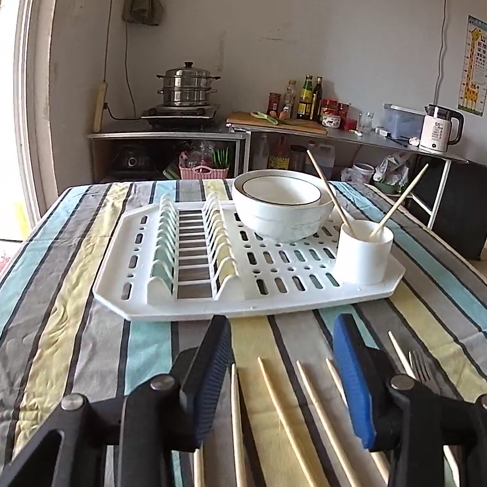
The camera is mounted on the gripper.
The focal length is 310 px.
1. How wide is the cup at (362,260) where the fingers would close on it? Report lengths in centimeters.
6.5 centimeters
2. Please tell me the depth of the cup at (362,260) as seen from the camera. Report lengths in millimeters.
365 millimeters
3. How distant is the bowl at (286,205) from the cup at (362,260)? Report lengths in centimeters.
12.1 centimeters
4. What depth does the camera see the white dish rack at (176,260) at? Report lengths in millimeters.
390 millimeters
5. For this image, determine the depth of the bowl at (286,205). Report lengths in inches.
16.0 inches
